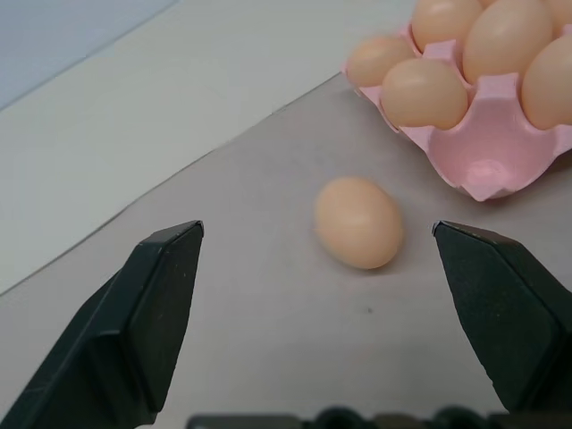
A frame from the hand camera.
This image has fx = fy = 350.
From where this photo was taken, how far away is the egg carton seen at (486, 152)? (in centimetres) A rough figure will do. 17 cm
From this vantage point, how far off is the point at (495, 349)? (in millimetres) 75 mm
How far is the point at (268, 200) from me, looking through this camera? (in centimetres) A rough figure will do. 22 cm
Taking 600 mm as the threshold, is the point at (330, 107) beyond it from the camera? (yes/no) no
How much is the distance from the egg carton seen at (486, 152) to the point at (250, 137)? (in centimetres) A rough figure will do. 16 cm
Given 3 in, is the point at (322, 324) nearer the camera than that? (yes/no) no
